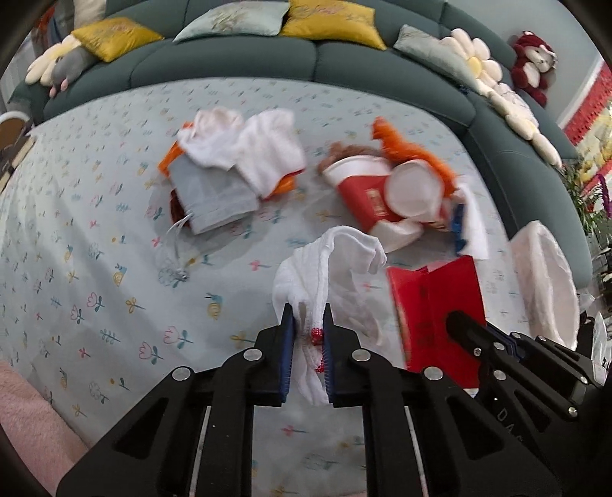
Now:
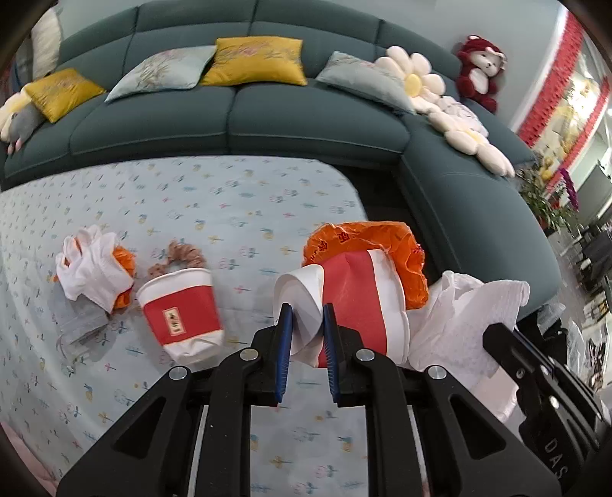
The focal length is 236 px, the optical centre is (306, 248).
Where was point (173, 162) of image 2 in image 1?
[296, 84]
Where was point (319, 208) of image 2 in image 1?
[442, 147]
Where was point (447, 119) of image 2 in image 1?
[507, 104]
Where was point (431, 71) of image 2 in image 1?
[490, 57]
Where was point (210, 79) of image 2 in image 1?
[291, 31]
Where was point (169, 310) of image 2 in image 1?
[370, 190]
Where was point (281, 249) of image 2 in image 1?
hidden
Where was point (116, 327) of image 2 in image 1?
[268, 217]
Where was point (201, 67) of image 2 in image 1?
[280, 19]
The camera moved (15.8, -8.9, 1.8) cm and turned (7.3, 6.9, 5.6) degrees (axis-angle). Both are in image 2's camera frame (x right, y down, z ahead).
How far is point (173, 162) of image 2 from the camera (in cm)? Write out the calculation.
Same point in image 1: (296, 84)
Lens distortion: too large to triangulate
Depth: about 36.5 cm
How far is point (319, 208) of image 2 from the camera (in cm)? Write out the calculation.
Same point in image 1: (442, 147)
Lens distortion: too large to triangulate
Depth: about 36.3 cm
